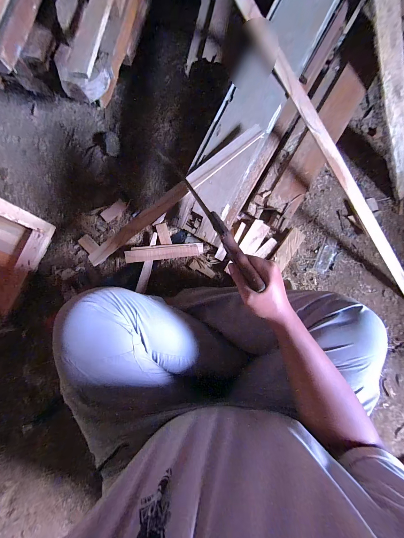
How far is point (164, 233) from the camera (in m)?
0.679
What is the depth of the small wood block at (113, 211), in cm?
68.7
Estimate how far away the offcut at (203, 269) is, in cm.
67.3
